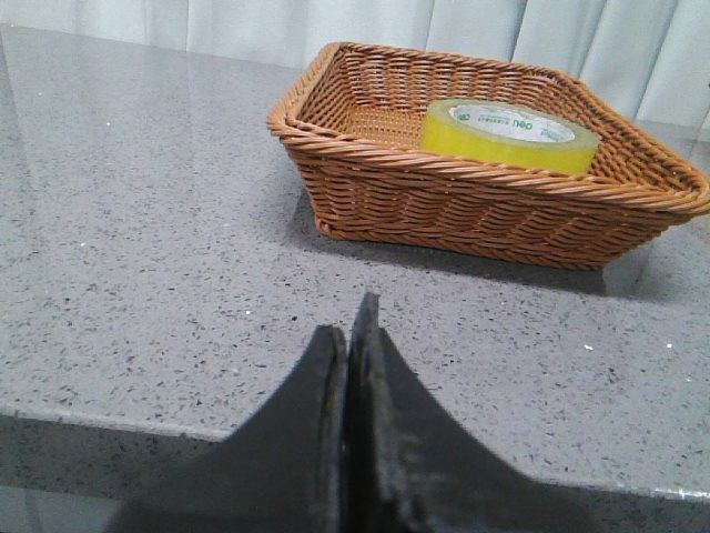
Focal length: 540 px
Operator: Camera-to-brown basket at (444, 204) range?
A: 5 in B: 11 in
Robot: B
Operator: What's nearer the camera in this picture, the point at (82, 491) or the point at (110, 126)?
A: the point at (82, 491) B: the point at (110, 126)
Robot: A
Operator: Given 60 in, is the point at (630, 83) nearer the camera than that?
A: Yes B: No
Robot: A
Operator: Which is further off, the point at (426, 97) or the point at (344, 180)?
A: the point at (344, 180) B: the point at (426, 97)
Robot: B
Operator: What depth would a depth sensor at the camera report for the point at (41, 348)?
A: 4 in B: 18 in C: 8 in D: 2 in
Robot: C
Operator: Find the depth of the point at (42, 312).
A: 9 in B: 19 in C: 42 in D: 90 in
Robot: A
